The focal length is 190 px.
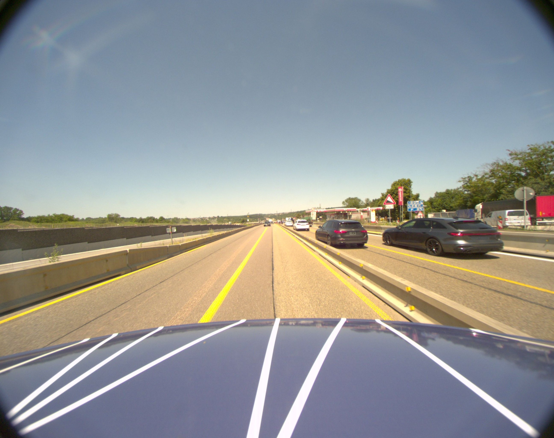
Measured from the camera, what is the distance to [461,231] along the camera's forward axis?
6.42 metres

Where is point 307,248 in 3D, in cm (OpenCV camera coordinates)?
(165, 151, 1079)

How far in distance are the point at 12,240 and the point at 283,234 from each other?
3990 centimetres

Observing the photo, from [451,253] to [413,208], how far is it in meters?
38.2

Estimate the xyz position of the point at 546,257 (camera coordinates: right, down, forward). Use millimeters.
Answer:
(8730, 1167, 6323)

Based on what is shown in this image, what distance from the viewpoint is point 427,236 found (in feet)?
25.1

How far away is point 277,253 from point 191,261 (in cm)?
392

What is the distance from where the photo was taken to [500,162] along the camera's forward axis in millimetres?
42470

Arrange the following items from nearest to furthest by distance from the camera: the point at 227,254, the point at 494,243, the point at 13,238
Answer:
the point at 494,243
the point at 227,254
the point at 13,238

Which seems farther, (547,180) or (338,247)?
(547,180)

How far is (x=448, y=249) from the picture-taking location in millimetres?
6778

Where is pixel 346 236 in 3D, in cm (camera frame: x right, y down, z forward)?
(305, 68, 865)

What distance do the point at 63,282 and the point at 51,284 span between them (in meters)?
0.23

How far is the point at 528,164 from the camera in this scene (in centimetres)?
3425

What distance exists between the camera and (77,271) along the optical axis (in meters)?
5.19

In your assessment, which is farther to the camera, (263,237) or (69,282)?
(263,237)

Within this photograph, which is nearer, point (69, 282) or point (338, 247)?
point (69, 282)

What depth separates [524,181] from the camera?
34.6 metres

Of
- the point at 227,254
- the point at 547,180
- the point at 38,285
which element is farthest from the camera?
the point at 547,180

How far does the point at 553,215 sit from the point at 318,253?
122 feet

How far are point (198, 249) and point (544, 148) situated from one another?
60154 millimetres

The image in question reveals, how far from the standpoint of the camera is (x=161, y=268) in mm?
7569

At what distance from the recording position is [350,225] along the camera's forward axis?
29.2 ft
